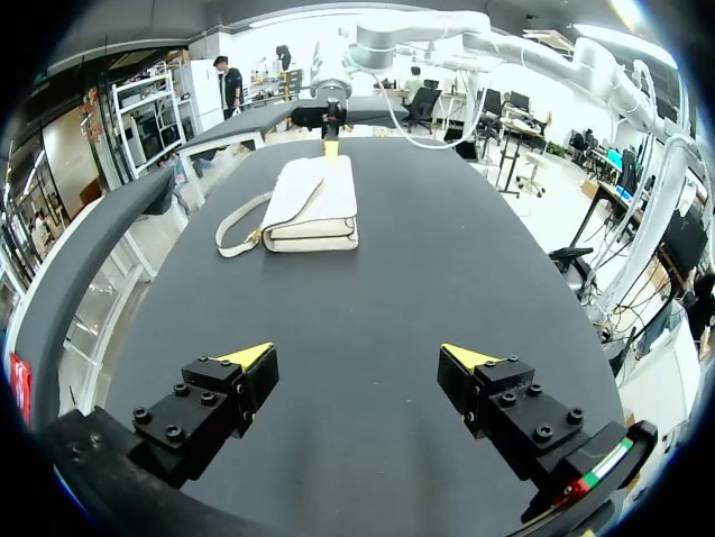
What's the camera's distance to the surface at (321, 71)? 411 millimeters.
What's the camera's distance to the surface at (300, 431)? 177 millimeters.
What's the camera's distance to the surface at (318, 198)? 345 millimeters.
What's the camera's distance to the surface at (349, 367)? 225 millimeters.
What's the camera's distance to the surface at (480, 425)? 63 millimeters.
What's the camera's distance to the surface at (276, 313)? 271 millimeters.
